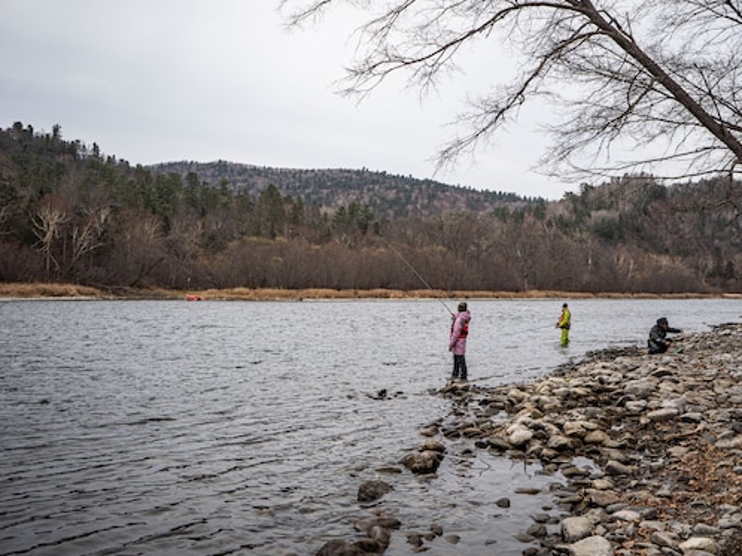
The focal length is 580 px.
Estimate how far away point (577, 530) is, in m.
5.53
